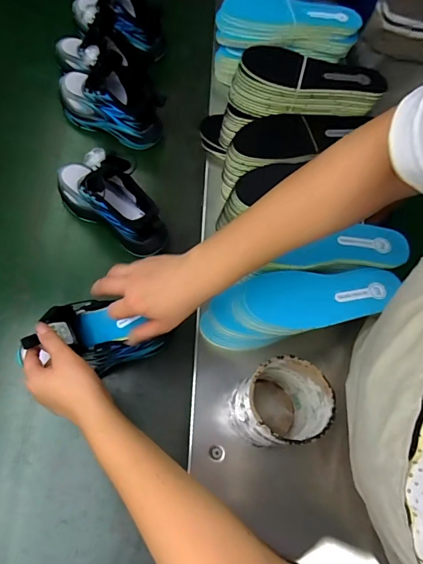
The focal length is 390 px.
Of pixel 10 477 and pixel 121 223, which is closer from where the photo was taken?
pixel 10 477

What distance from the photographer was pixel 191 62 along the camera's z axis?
720 millimetres

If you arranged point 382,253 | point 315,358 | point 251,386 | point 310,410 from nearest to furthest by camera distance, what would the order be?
point 251,386, point 310,410, point 382,253, point 315,358

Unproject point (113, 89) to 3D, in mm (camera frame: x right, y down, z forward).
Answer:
(-164, -311, 635)

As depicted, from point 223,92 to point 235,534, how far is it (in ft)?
2.213

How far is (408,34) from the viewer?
827 mm

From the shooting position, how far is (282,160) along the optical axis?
522mm

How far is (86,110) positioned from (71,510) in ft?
1.919

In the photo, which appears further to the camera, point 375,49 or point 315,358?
point 375,49

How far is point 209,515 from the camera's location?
0.278 meters

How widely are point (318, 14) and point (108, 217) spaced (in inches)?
17.13

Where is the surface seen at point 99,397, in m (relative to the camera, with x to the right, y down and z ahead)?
(-0.102, 0.104, 0.338)

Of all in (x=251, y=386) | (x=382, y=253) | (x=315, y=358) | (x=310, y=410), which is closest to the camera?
(x=251, y=386)

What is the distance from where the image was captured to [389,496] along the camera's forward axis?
0.226 metres

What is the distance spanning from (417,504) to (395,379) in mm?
70

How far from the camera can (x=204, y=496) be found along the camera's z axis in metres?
0.295

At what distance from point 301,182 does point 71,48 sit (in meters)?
0.545

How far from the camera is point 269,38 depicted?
0.633 m

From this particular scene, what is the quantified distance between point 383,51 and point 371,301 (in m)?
0.661

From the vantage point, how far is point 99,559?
1.376ft

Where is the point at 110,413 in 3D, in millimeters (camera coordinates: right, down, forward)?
(-89, 115, 329)

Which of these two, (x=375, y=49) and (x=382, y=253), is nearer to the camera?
(x=382, y=253)

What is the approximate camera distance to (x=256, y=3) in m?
0.618
